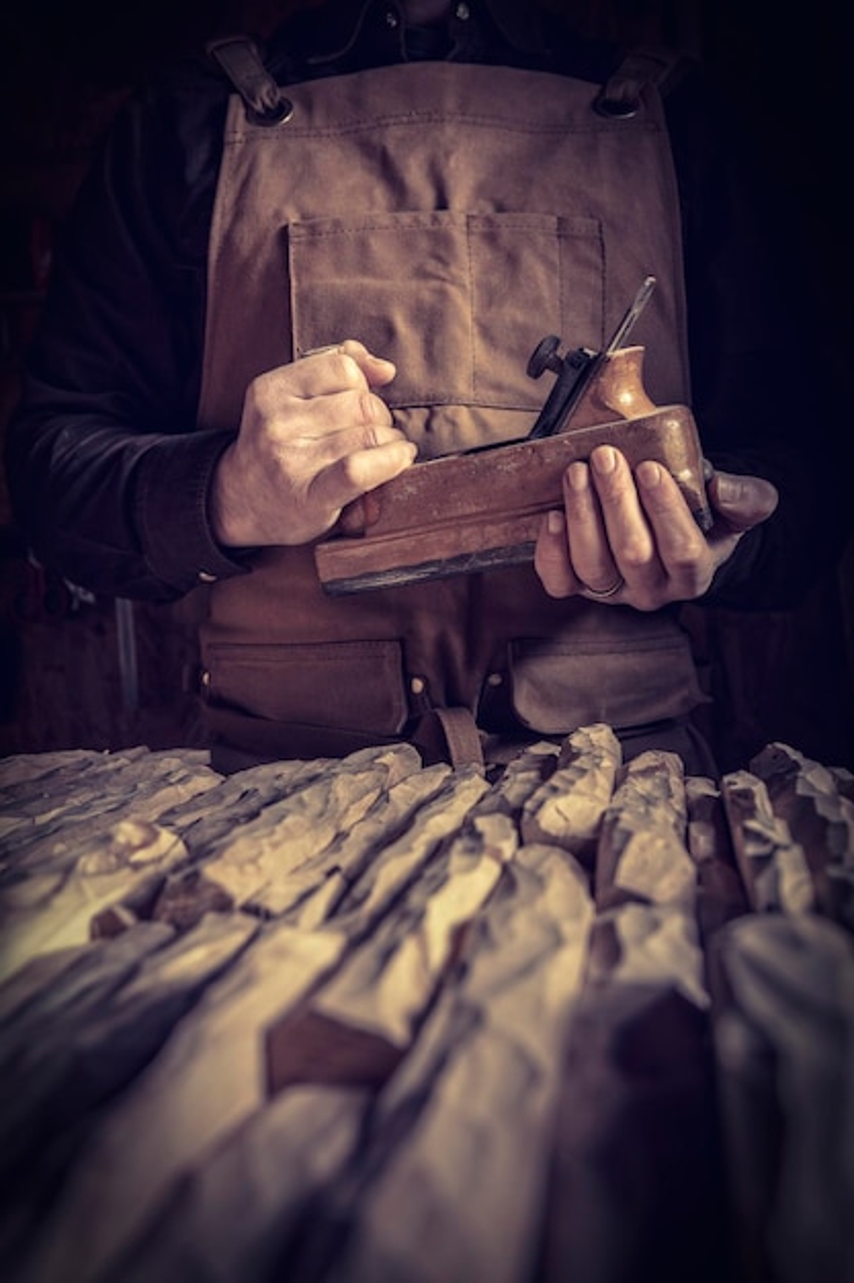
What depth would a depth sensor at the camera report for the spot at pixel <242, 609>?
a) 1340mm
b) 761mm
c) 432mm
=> b
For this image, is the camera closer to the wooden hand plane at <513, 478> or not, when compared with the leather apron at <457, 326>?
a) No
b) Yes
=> b
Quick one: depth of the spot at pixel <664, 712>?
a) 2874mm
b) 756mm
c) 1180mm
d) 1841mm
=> b
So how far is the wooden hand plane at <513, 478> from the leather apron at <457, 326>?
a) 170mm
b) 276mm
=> a
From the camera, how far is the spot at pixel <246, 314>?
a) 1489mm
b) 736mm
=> b
